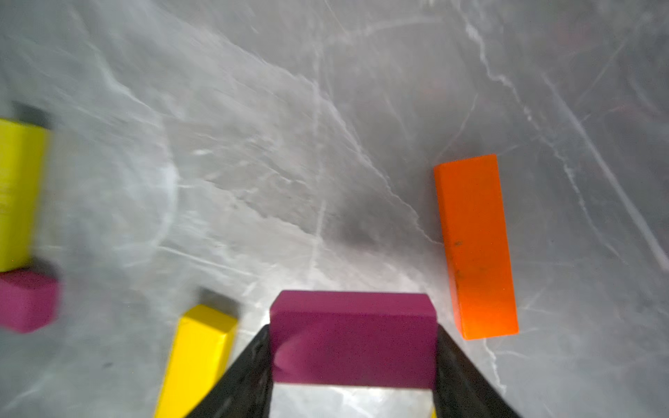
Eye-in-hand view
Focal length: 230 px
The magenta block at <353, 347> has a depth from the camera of 0.085 meters.
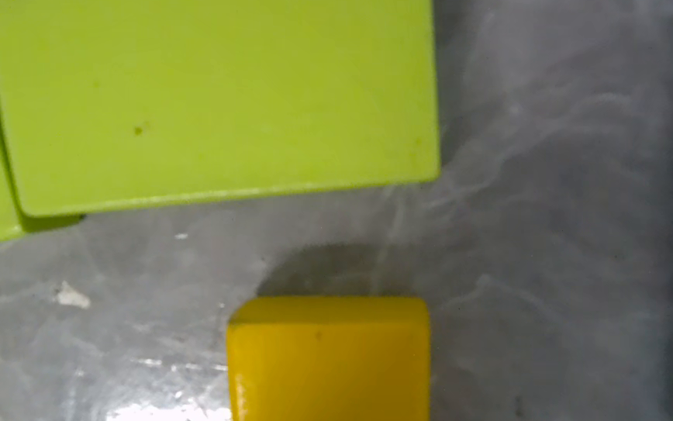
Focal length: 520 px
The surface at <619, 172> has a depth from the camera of 0.081 meters.
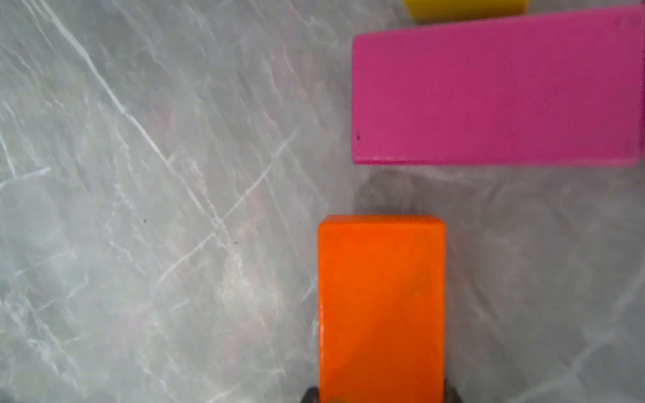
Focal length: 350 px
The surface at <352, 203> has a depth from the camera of 0.094 meters.
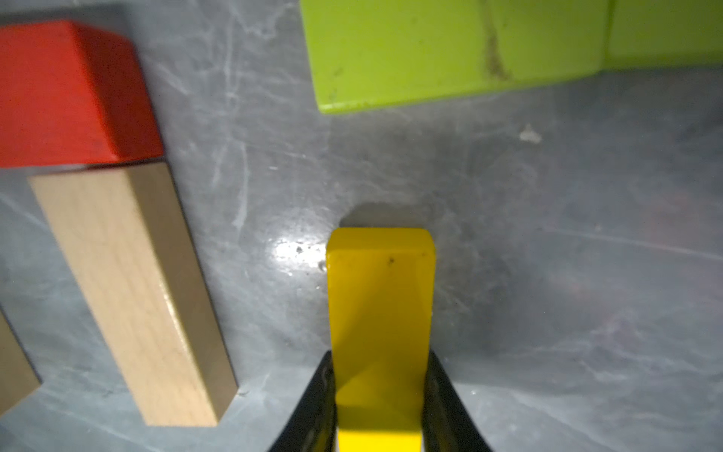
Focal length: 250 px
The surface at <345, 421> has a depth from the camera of 0.083 meters.
